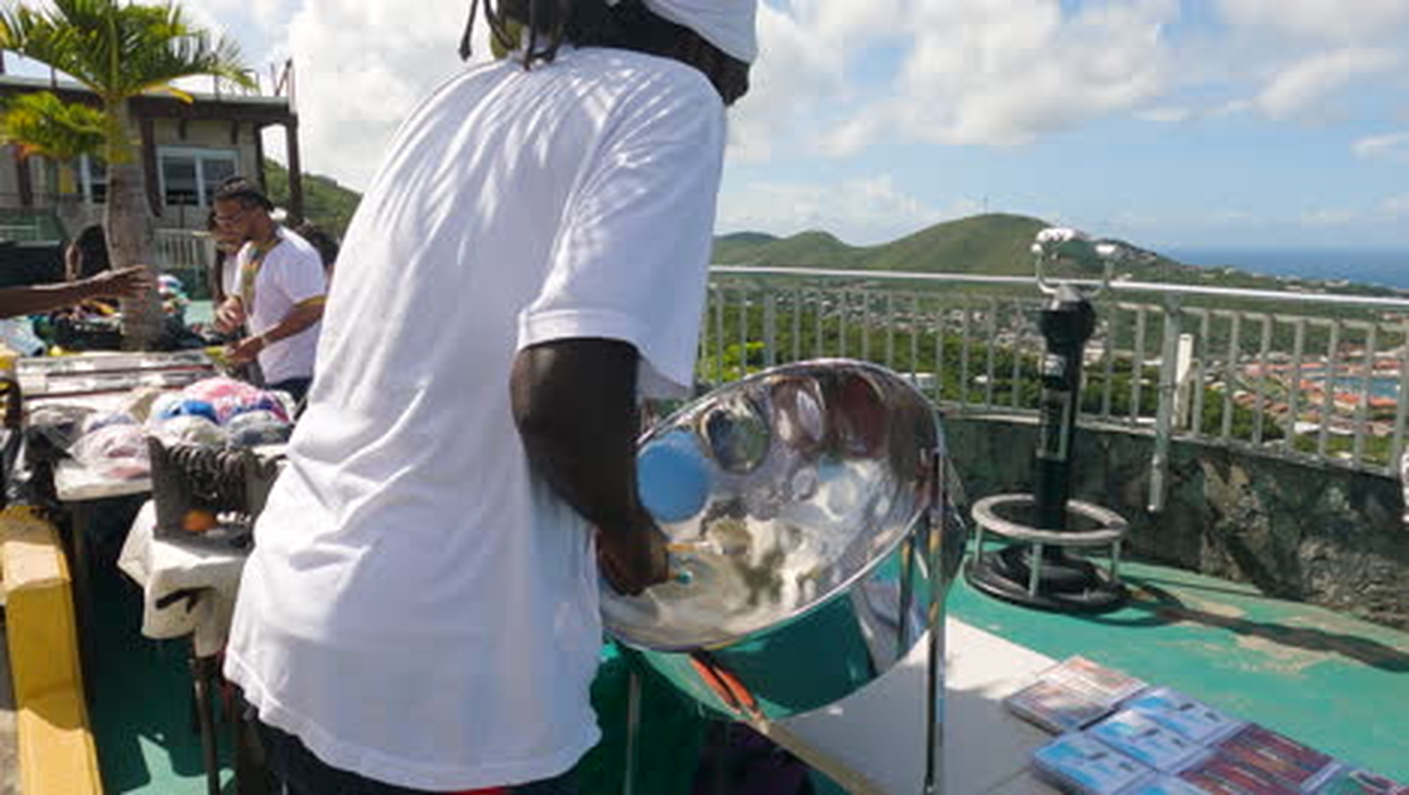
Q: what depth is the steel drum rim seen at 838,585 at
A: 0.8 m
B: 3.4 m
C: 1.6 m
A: C: 1.6 m
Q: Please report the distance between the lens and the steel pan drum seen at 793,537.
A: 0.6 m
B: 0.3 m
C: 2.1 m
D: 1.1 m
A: C: 2.1 m
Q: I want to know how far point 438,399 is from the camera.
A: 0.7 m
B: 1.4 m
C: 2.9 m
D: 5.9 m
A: B: 1.4 m
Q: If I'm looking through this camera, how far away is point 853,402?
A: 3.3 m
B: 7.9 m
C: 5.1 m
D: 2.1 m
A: D: 2.1 m
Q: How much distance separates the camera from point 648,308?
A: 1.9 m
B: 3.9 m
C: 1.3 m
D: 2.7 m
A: C: 1.3 m
